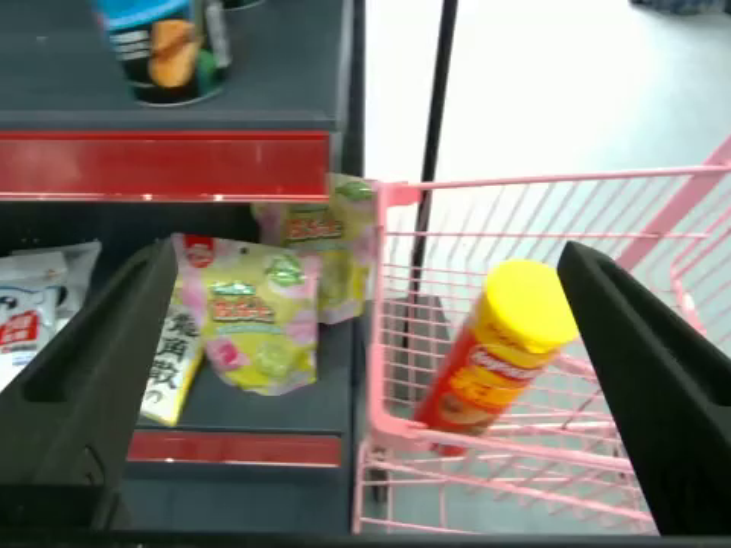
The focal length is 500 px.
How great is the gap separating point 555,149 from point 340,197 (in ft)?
4.889

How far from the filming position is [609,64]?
7.441 ft

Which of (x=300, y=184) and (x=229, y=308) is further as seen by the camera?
(x=229, y=308)

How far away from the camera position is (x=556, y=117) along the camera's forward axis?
2012 mm

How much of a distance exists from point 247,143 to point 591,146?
73.85 inches

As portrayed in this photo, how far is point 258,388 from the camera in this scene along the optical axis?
2.032 feet

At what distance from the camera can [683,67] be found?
2.259 m

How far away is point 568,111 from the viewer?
6.676ft

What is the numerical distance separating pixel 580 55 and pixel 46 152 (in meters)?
2.482

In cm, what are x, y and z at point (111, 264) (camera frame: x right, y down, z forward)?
(-38.9, -1.5, 75.3)

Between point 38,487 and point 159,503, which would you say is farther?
point 159,503

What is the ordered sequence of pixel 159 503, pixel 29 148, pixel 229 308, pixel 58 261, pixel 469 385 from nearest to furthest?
pixel 29 148
pixel 469 385
pixel 229 308
pixel 58 261
pixel 159 503

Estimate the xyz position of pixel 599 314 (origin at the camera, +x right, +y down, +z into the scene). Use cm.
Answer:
(4.9, 0.9, 11.2)

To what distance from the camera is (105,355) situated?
8.5 centimetres

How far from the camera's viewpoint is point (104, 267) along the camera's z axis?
0.750 metres

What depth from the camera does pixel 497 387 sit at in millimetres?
390

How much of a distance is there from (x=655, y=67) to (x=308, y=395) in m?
2.319

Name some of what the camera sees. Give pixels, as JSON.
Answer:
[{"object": "pink wire cart", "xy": [603, 180]}]
